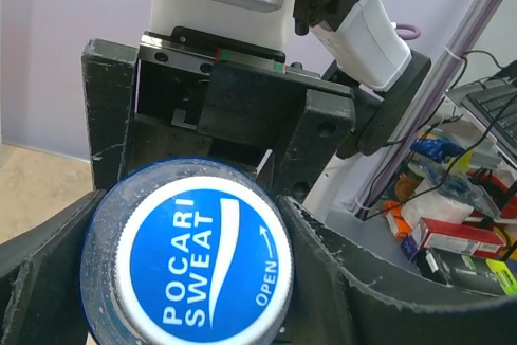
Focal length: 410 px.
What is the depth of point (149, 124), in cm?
20.1
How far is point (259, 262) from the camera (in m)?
0.098
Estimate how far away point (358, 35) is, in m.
0.376
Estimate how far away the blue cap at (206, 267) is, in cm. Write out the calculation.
Physical size ≈ 4.2 cm
Edges: (115, 267), (292, 267)
Size in pixels = 292 − 115 = 177 px
Distance = focal length × physical size / size in pixels = 410 × 4.2 / 177 = 9.7 cm
